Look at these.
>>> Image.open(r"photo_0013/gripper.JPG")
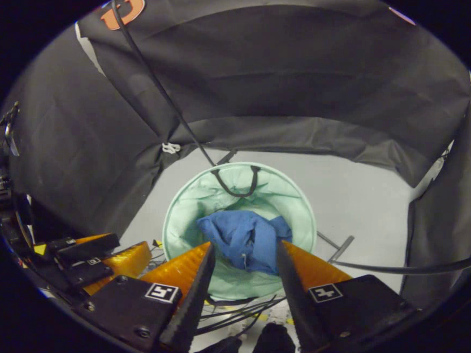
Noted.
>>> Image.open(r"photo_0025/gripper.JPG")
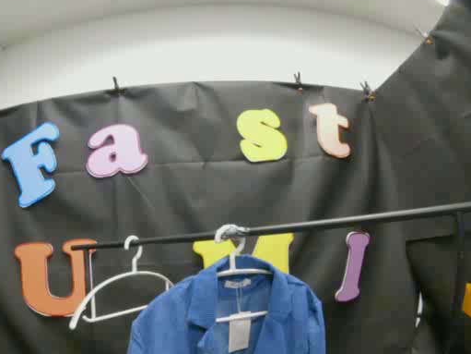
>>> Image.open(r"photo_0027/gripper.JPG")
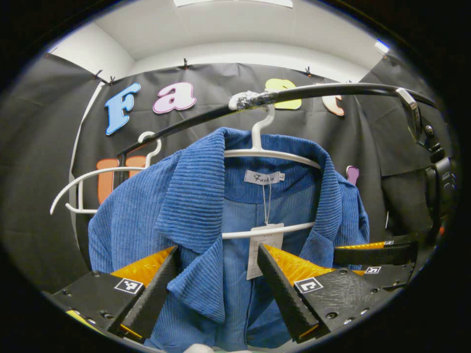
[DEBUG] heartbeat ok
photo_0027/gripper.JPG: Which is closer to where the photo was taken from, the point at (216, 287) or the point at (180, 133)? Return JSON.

{"result": "point at (216, 287)"}

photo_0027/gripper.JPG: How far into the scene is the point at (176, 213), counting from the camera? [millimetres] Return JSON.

{"result_mm": 112}

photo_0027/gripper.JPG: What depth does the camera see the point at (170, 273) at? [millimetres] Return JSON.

{"result_mm": 90}

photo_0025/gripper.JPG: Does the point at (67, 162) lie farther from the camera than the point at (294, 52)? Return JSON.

{"result": false}

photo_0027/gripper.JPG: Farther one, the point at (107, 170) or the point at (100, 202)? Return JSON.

{"result": "point at (100, 202)"}

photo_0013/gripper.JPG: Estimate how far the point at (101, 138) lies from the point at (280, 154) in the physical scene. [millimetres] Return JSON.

{"result_mm": 1064}

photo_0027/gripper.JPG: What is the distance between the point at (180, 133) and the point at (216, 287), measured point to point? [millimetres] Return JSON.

{"result_mm": 629}

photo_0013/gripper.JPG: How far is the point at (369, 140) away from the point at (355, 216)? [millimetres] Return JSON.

{"result_mm": 445}

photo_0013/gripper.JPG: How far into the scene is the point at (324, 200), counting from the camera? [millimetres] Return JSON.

{"result_mm": 712}

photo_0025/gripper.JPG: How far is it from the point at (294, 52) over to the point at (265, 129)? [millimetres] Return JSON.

{"result_mm": 858}

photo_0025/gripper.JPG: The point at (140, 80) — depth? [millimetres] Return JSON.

{"result_mm": 1129}

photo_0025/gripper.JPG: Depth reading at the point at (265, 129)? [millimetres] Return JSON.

{"result_mm": 1088}

